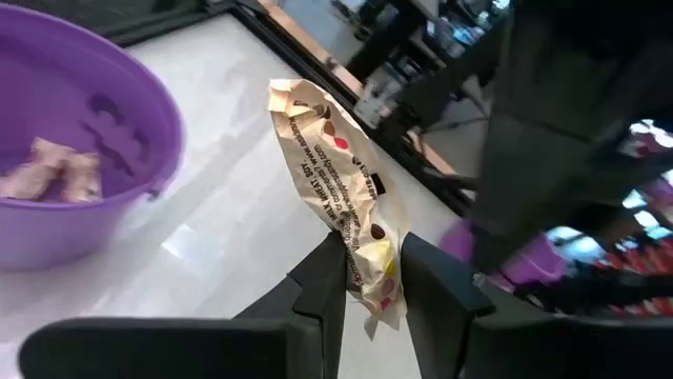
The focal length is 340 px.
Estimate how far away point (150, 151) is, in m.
0.265
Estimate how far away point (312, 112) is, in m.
0.098
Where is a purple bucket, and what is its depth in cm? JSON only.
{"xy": [85, 100], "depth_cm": 26.6}
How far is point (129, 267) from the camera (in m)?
0.279
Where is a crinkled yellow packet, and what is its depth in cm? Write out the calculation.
Pixel: (342, 182)
Opposite edges: (288, 80), (404, 300)
Apparent size = √((404 − 288)² + (300 − 80)²) = 249 px
Physical size ≈ 7.1 cm
Distance = focal length × physical size / apparent size = 340 × 7.1 / 249 = 9.7 cm
